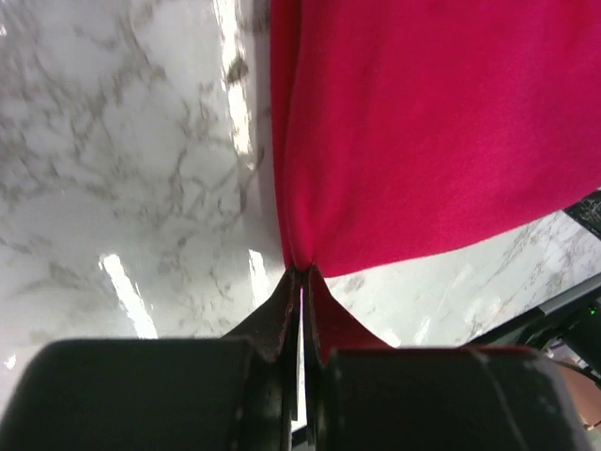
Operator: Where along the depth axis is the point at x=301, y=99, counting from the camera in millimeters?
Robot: 111
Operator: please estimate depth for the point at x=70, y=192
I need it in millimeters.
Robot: 98
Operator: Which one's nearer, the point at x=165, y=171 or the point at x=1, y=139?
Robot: point at x=1, y=139
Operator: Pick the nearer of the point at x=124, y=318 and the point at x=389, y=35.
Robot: point at x=389, y=35
